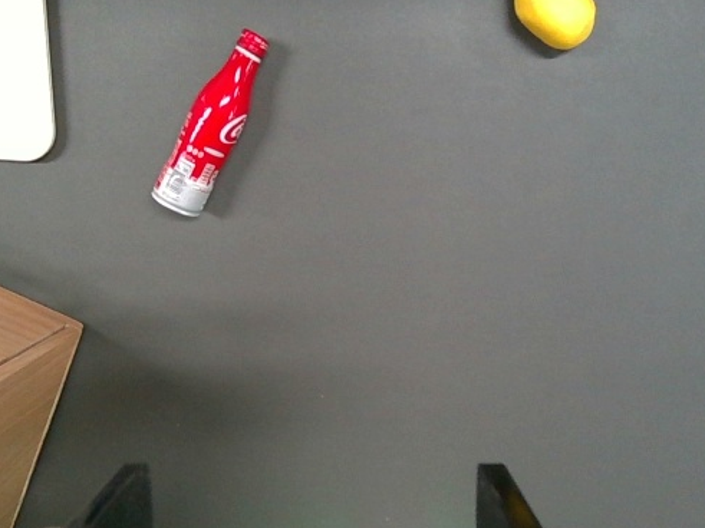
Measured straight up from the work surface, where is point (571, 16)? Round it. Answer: 4cm
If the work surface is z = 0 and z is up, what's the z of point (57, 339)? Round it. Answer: 5cm
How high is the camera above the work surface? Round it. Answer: 59cm
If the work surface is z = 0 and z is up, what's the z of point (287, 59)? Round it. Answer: 0cm
